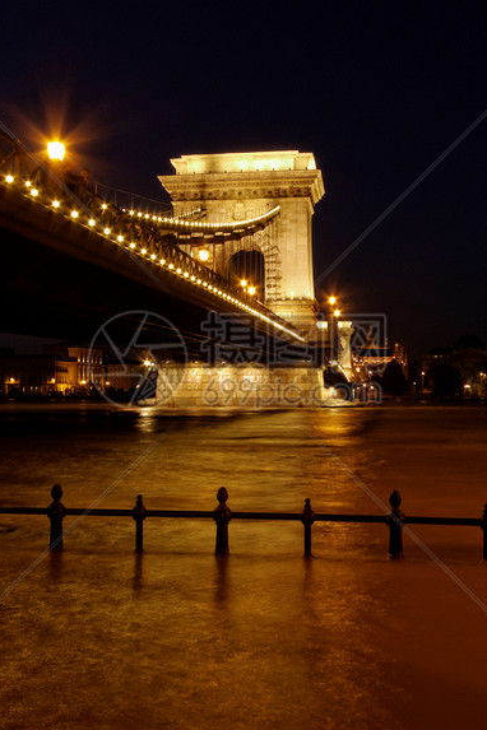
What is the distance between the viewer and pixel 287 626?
23.2 feet

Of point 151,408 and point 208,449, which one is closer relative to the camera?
point 208,449

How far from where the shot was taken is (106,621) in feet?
23.8

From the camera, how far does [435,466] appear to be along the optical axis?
20.5 meters

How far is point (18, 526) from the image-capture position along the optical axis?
11.9 metres

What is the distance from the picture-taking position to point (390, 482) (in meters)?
17.4

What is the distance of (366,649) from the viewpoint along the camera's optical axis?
6469 millimetres

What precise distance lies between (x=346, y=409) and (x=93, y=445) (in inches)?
1400

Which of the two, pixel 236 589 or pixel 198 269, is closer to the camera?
pixel 236 589

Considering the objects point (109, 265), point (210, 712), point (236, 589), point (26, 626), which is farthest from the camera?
point (109, 265)

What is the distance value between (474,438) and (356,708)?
2673cm

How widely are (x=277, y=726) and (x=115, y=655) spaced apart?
1.85 metres

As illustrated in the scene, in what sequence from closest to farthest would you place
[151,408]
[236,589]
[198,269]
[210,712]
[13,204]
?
[210,712] → [236,589] → [13,204] → [198,269] → [151,408]

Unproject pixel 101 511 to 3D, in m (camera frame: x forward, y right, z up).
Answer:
(9.11, -1.71, -1.77)

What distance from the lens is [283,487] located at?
1636 cm

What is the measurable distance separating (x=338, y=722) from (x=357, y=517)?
4.13 metres

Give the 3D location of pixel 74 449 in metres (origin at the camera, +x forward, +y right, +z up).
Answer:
(26.28, -5.87, -2.94)

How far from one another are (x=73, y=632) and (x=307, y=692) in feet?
7.94

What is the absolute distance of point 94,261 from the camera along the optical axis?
33377mm

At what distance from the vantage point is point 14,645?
260 inches

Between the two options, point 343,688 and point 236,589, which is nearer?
point 343,688

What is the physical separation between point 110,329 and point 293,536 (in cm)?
4598

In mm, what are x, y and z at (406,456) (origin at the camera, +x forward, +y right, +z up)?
(23374, 5001, -2842)
